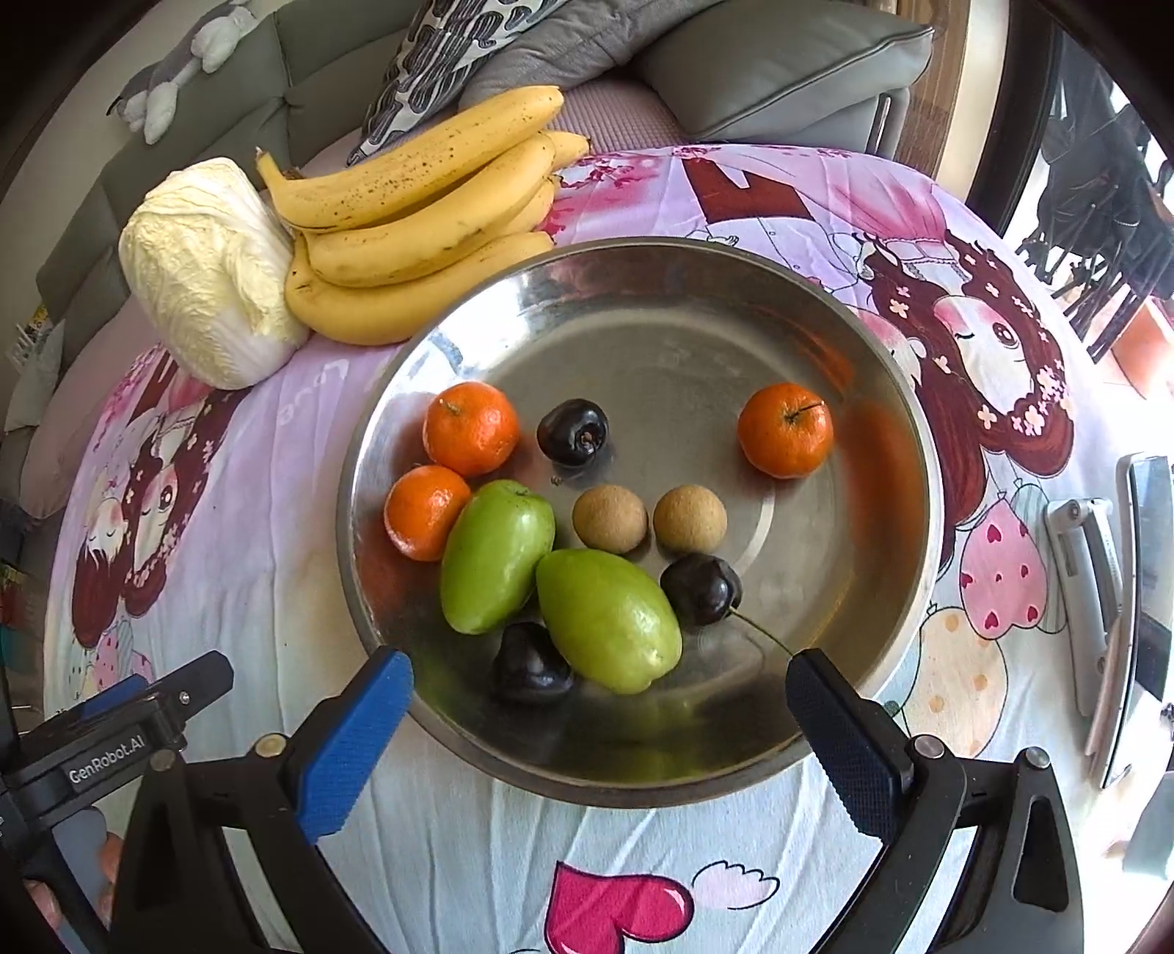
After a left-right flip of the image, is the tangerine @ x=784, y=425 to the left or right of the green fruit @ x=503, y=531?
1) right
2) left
2
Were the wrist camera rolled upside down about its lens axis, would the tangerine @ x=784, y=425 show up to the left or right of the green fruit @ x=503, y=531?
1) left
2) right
1
